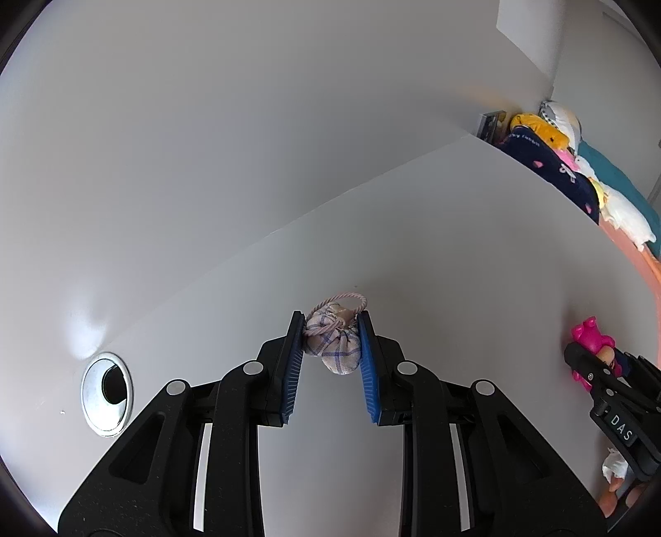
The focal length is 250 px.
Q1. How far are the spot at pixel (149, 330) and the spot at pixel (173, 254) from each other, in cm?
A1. Around 6.0 cm.

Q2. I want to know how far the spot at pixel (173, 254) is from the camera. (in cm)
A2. Around 14.1 cm.

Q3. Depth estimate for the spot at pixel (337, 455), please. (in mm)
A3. Around 106 mm.

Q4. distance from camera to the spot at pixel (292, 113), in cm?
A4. Around 13.9 cm.

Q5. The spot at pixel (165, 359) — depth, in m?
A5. Around 0.130 m.

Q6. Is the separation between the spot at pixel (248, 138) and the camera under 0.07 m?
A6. No.

